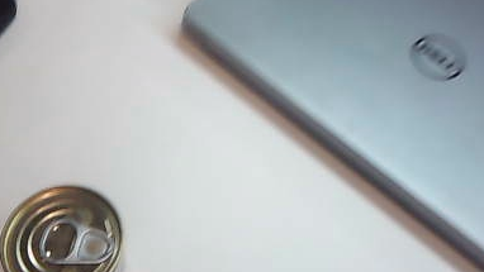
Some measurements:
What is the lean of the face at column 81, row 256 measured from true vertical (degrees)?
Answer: 90
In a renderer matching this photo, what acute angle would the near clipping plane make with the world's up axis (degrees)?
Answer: 60
